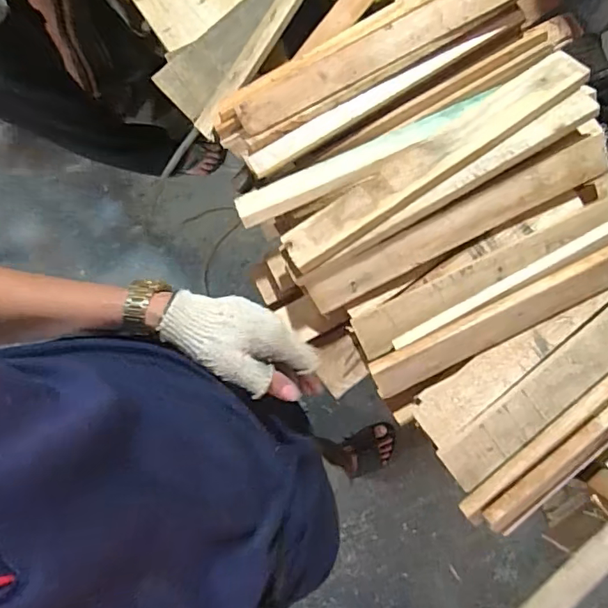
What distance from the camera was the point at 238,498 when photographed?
383mm

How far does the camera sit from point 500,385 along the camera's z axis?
525 mm

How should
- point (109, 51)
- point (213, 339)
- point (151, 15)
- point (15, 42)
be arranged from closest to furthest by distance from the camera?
point (213, 339) < point (151, 15) < point (15, 42) < point (109, 51)

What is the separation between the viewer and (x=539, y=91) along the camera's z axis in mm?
470

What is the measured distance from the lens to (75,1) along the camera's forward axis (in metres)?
1.443

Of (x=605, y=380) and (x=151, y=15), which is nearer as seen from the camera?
(x=605, y=380)

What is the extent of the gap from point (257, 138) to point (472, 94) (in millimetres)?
260

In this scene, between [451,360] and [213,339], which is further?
[451,360]

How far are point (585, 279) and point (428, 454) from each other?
2.829 ft

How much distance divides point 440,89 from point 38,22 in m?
0.930

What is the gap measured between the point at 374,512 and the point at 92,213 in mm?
1146

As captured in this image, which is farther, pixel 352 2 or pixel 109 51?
pixel 109 51

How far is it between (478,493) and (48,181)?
150.1 centimetres

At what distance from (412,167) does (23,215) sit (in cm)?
136.0

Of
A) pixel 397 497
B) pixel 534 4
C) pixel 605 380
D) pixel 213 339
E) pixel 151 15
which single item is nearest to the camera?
pixel 213 339

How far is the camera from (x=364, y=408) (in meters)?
1.316

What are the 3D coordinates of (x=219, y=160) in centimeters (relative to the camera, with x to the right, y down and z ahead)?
(-23.7, -42.4, 144.2)

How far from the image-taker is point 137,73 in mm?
1603

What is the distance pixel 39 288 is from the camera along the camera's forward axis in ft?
1.456

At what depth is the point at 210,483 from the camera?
1.222 ft

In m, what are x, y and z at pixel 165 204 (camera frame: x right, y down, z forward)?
(-0.388, -0.292, 1.452)

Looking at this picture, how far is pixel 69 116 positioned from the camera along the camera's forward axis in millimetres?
1086

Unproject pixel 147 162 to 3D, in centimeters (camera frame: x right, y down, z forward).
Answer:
(-38.9, -36.5, 127.9)
